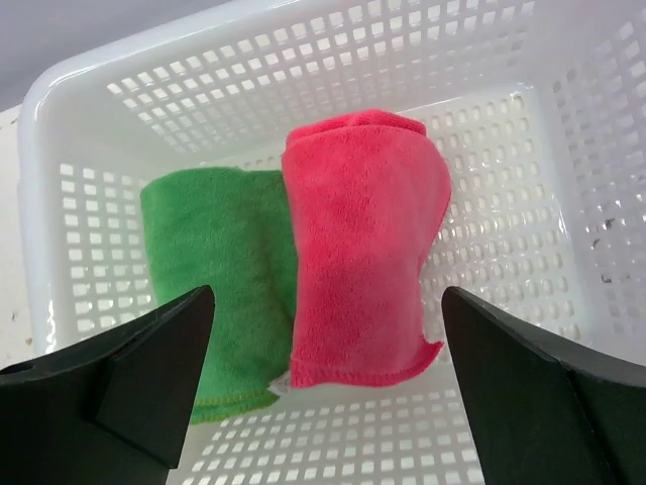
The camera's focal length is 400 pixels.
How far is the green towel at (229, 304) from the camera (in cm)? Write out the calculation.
Real size: about 14.7 cm
Endpoints: (207, 168), (247, 410)
Size in pixels = sqrt((247 - 207)^2 + (410 - 168)^2) = 245 px
Distance = focal length * real size / size in pixels = 400 * 14.7 / 245 = 24.0 cm
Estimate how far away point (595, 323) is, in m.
0.258
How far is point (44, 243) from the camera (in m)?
0.213
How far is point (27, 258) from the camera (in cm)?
21.4
